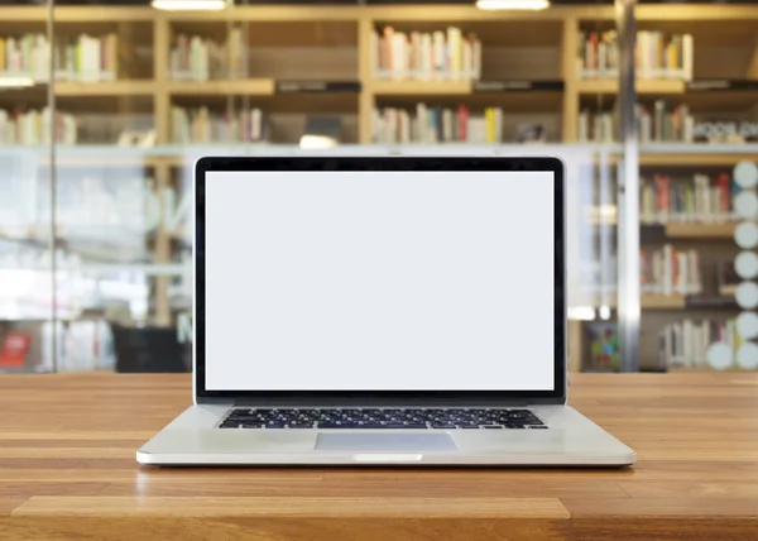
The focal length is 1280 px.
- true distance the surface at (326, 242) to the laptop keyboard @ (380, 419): 17 centimetres
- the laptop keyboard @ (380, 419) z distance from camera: 113 centimetres
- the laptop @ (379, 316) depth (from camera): 118 centimetres
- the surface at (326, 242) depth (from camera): 118 centimetres
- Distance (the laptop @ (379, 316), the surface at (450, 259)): 8 centimetres
